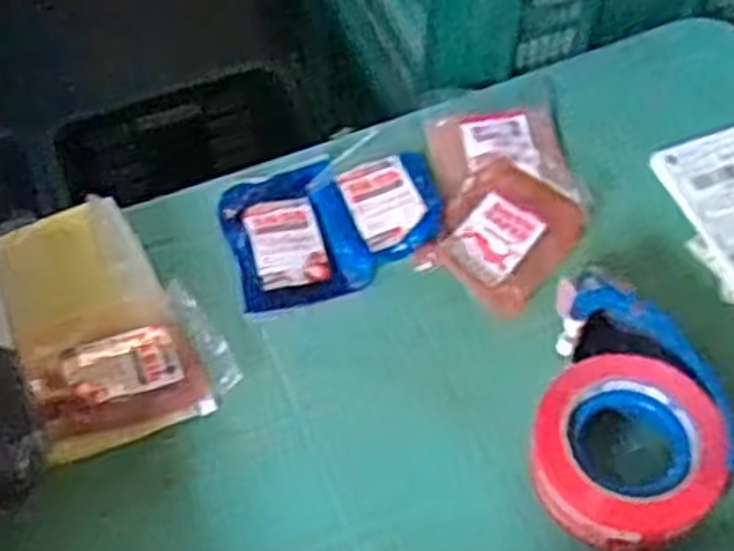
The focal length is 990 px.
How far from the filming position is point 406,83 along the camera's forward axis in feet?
3.057

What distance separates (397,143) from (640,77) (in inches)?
8.28

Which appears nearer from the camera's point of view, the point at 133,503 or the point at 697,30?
the point at 133,503

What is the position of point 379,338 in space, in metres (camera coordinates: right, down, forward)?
(0.008, 0.044, 0.700)

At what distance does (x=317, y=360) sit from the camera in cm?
69.1

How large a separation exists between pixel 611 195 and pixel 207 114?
79.6 centimetres

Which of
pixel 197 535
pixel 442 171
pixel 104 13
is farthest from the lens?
pixel 104 13

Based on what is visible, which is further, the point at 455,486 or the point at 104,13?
the point at 104,13

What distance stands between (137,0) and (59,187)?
2.512 feet

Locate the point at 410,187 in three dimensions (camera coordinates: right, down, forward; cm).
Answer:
(3.2, -6.5, 74.1)

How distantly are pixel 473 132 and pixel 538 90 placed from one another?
0.067 metres

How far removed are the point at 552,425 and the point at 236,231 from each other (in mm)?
268

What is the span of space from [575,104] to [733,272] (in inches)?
7.02

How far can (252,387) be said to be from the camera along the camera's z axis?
67.9cm

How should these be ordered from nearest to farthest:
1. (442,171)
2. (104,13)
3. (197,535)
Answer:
(197,535), (442,171), (104,13)

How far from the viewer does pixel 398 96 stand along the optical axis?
0.961 m

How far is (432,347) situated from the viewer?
696 mm

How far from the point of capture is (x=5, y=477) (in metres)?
0.551

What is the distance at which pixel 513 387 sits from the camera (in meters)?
0.678

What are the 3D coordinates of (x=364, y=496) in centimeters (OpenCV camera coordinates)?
(-0.2, 14.2, 64.7)

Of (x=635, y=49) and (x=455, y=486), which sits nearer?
(x=455, y=486)

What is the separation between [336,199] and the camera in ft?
2.433

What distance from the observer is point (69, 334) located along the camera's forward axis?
0.671 m
